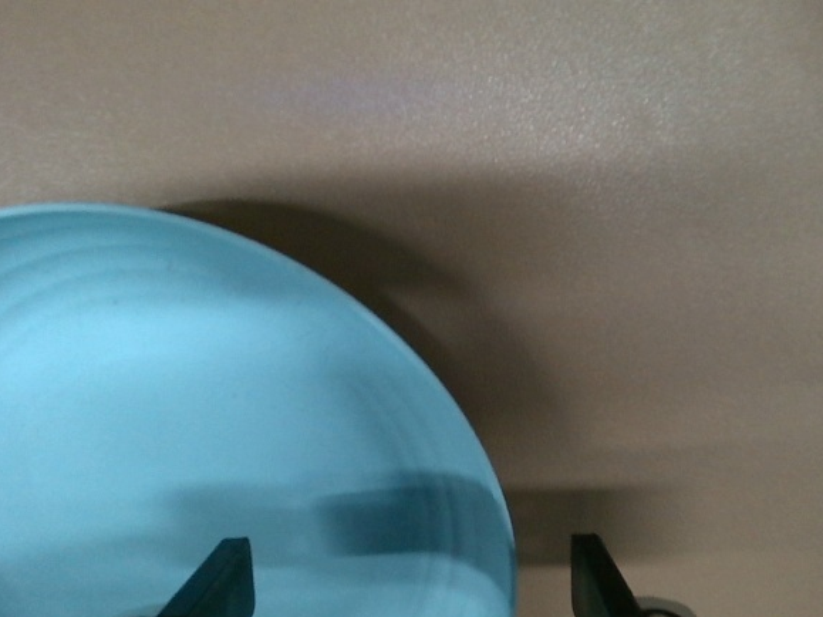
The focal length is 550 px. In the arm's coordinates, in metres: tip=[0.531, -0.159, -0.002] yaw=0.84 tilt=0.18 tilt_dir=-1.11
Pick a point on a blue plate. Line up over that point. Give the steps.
Blue plate: pixel (195, 394)
Spot straight below the gripper: (413, 543)
Gap right in the picture ≈ -0.059 m
Gap up in the picture ≈ 0.048 m
Picture right, in the arm's axes = (cos(yaw), sin(yaw)) = (cos(0.84), sin(0.84)) = (0.667, 0.745)
Picture up, in the arm's axes = (-sin(yaw), cos(yaw)) = (-0.745, 0.667)
Move = gap right × picture right + gap up × picture up = -0.059 × (0.667, 0.745) + 0.048 × (-0.745, 0.667) = (-0.075, -0.012) m
Goal = tip + move = (0.531, -0.159) + (-0.075, -0.012) = (0.456, -0.171) m
Length of the move = √((-0.075)² + (-0.012)²) = 0.076 m
Lined up before the move (within 0.02 m)? 0.076 ≥ 0.02, so no
